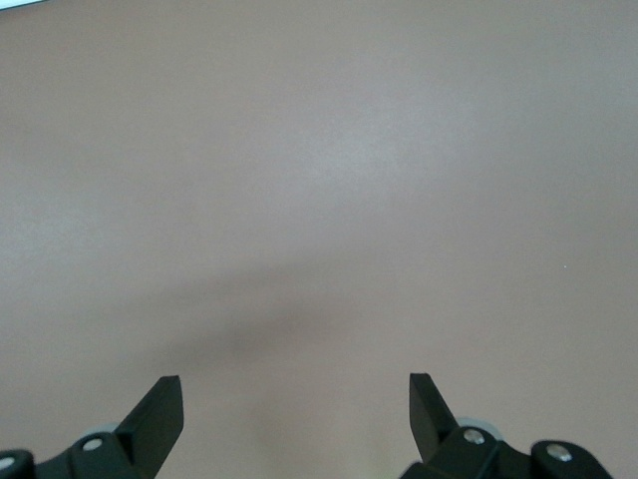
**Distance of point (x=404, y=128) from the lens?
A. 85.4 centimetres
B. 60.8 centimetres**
B

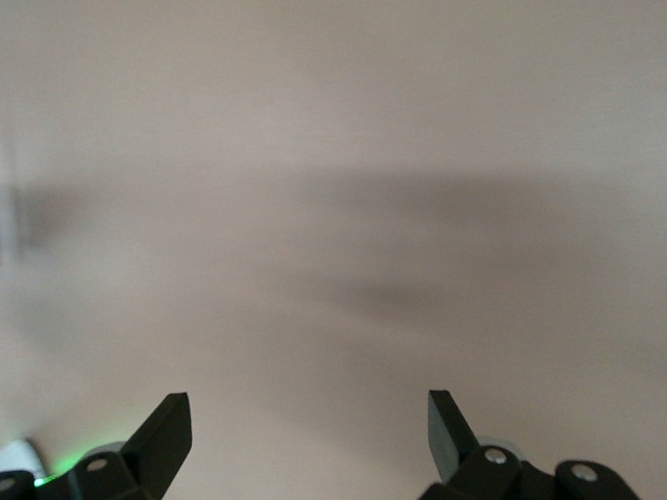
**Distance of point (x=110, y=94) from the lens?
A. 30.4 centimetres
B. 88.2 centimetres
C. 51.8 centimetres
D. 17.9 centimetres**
C

